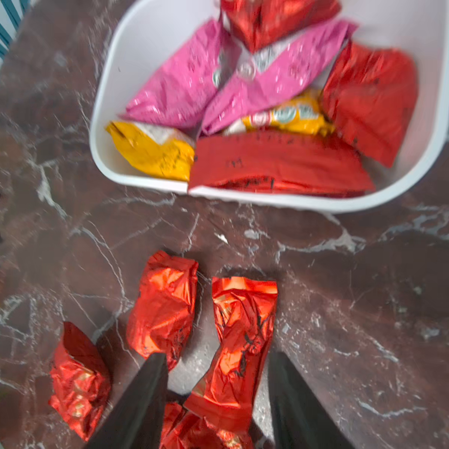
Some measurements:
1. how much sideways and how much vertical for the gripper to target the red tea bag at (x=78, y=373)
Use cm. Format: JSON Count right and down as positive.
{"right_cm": -11.8, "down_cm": 11.7}
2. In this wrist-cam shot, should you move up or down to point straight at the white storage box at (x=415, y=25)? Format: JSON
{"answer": "up"}
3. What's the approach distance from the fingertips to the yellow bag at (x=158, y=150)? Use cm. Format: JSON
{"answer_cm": 14.4}
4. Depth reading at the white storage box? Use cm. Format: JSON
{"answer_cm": 15.8}
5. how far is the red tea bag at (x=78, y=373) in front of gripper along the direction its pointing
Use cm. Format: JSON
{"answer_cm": 7.5}
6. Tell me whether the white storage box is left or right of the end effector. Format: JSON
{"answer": "right"}
